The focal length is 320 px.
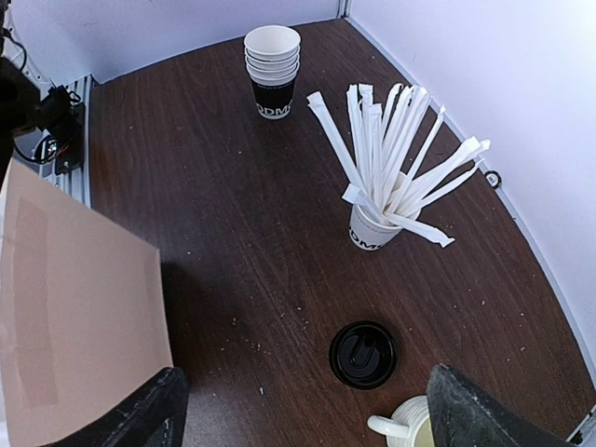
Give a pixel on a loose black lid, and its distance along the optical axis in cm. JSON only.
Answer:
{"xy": [362, 354], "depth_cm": 38.1}

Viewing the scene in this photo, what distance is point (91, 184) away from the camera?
1.616ft

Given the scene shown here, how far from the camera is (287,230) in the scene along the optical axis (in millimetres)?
474

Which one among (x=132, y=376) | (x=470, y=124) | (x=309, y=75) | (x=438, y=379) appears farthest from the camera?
(x=309, y=75)

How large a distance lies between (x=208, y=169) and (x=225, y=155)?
0.040m

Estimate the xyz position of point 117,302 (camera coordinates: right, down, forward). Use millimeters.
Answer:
(-193, 84, 284)

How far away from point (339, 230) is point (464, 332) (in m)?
0.252

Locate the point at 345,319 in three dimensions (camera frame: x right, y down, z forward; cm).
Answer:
(5.9, 13.6, 42.0)

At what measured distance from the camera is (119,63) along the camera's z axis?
0.649 meters

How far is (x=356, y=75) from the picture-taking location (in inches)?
25.20

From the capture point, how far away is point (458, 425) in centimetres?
7.3

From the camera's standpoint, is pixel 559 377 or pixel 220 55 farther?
pixel 220 55

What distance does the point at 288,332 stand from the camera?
0.409 metres

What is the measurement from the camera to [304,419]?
14.13 inches

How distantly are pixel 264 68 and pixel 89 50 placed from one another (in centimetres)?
51.1

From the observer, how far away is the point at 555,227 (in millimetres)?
445

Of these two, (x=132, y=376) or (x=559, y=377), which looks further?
(x=559, y=377)

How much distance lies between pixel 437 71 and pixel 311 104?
454 mm
